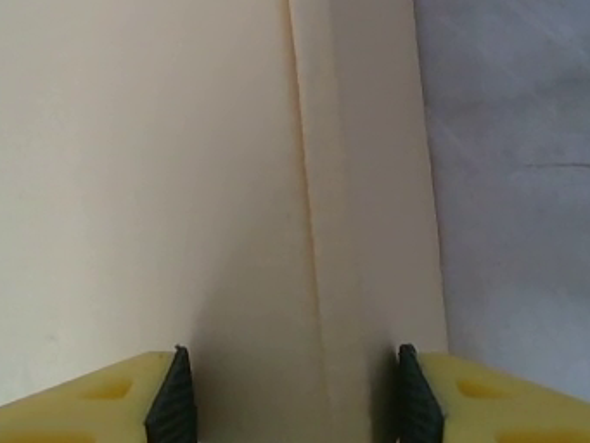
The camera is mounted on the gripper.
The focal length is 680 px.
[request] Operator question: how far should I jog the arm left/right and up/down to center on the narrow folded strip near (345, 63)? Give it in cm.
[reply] Shift it 0.6 cm to the right and 4.3 cm up.
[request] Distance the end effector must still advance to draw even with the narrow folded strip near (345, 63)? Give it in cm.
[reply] I'd say 1.2 cm.
